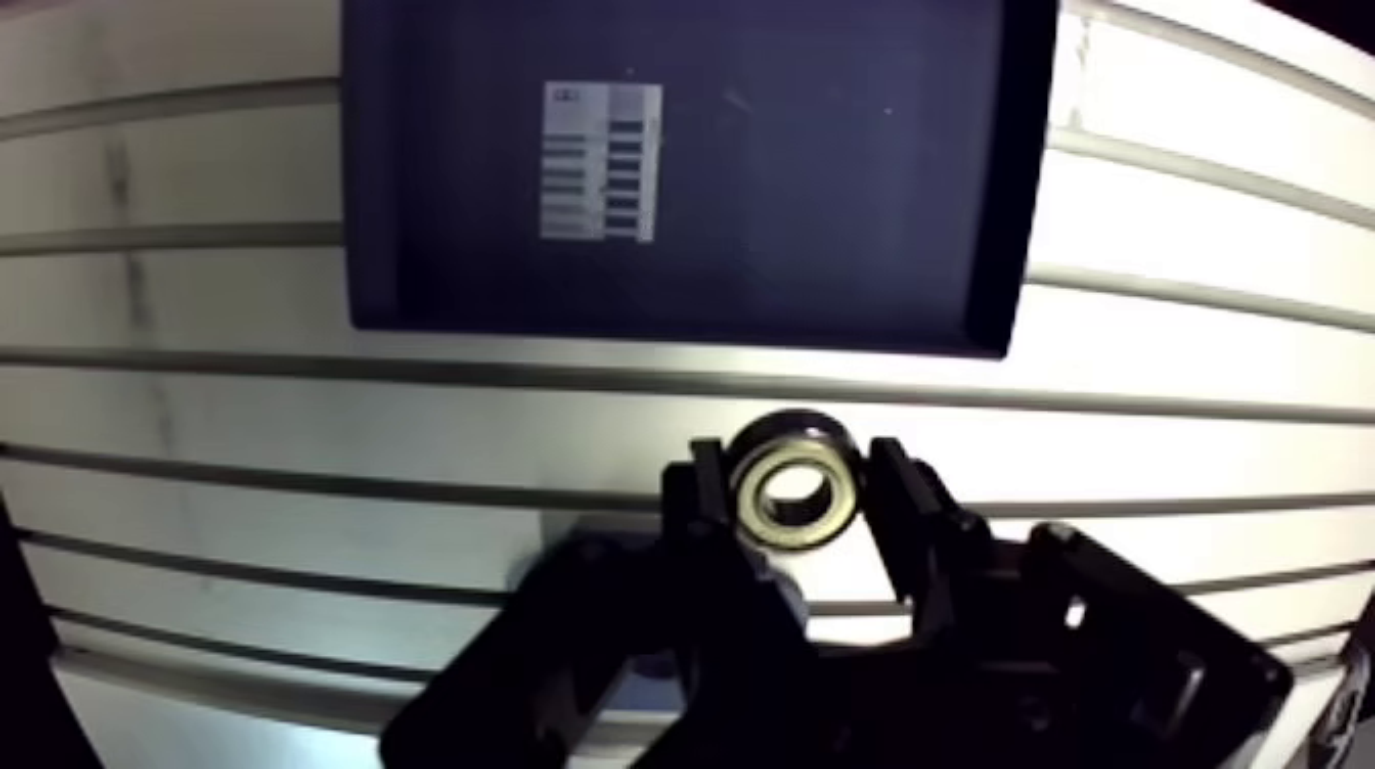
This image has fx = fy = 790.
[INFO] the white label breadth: 1.4 inches
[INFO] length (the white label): 2.0 inches
